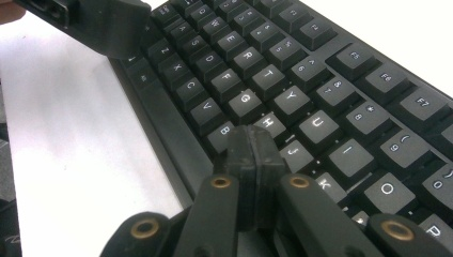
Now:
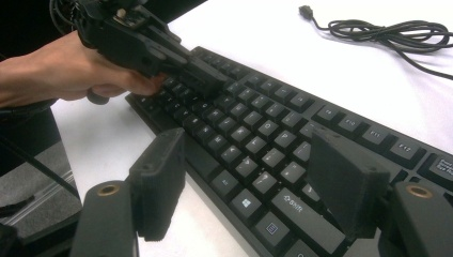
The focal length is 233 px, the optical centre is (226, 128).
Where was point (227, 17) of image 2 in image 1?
out of view
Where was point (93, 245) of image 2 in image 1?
on the gripper
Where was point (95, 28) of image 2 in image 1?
out of view
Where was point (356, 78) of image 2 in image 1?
out of view
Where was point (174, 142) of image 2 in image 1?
on the gripper
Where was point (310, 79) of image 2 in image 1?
[451, 67]
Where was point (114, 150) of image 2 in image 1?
[81, 143]
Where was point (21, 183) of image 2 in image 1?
hidden
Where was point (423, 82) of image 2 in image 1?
out of view
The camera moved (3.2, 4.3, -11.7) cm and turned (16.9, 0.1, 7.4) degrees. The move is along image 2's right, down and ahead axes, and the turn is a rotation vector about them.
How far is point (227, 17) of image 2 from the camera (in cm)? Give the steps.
Same point in image 1: out of view, so can't triangulate
Estimated depth ≈ 42.5 cm
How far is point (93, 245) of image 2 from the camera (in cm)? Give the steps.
Same point in image 1: it moves with the camera, so can't triangulate
Estimated depth ≈ 4.8 cm
